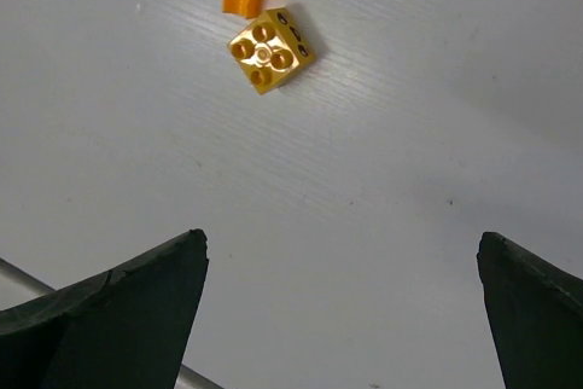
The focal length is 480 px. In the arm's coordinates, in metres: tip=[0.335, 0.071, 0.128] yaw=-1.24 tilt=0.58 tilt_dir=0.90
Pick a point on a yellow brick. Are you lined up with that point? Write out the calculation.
Yellow brick: at (272, 51)
Where the gripper would land: (423, 136)
Offset right in the picture ≈ -0.075 m
Offset up in the picture ≈ 0.044 m
Picture right, in the arm's axes = (cos(yaw), sin(yaw)) = (cos(-1.24), sin(-1.24)) = (0.325, -0.946)
Picture up, in the arm's axes = (-sin(yaw), cos(yaw)) = (0.946, 0.325)
Move = offset right × picture right + offset up × picture up = -0.075 × (0.325, -0.946) + 0.044 × (0.946, 0.325) = (0.017, 0.085) m
Goal = tip + move = (0.335, 0.071) + (0.017, 0.085) = (0.352, 0.156) m
Distance to move = √(0.017² + 0.085²) = 0.087 m
Lined up (within 0.02 m)? 0.087 ≥ 0.02, so no
